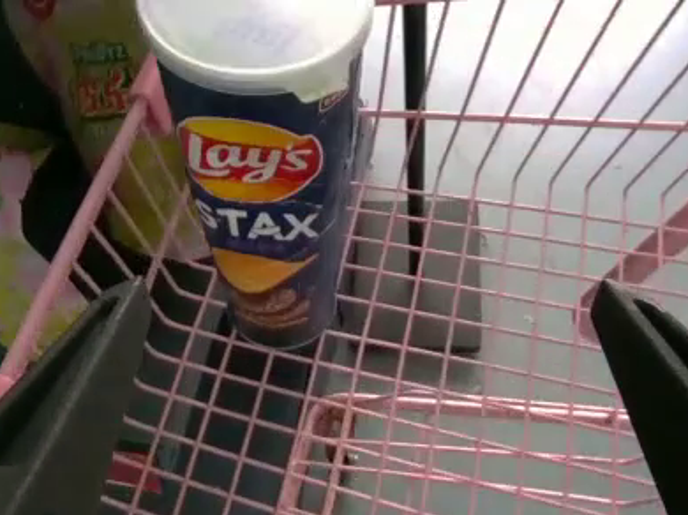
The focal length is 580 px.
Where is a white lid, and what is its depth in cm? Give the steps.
Position in the image: (249, 46)
Endpoints: (154, 51), (358, 51)
Apparent size = 358 - 154 = 204 px
True size ~ 5.8 cm
Depth = focal length * true size / apparent size = 580 * 5.8 / 204 = 16.5 cm
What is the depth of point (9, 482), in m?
0.072
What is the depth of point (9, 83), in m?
0.519
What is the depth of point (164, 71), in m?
0.170
